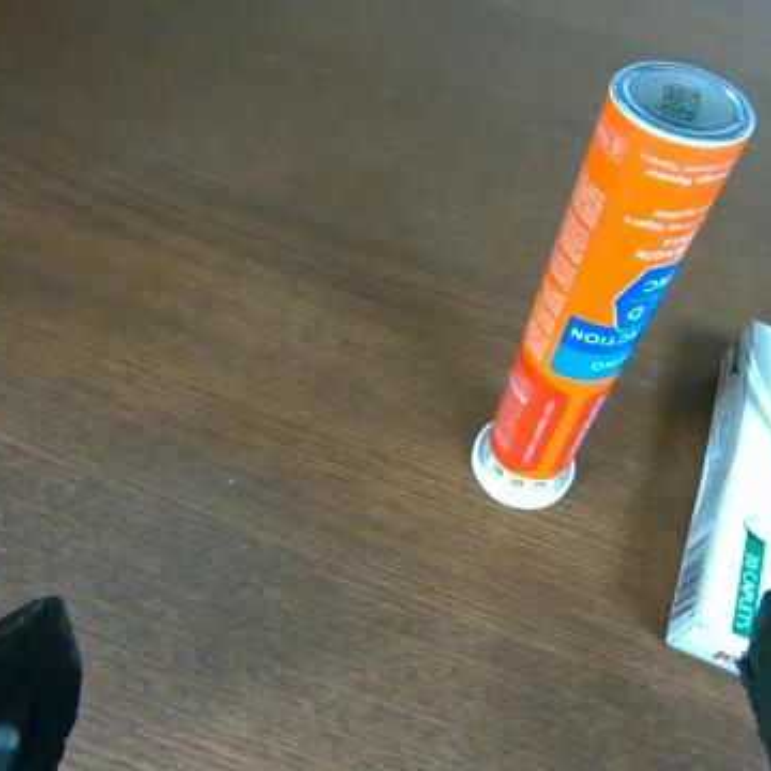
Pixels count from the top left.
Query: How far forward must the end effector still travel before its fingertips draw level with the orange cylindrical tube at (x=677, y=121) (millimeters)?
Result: 67 mm
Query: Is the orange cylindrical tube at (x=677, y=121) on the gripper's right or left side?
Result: right
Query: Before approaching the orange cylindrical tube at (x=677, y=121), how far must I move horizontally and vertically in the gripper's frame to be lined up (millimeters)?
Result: right: 49 mm; up: 60 mm
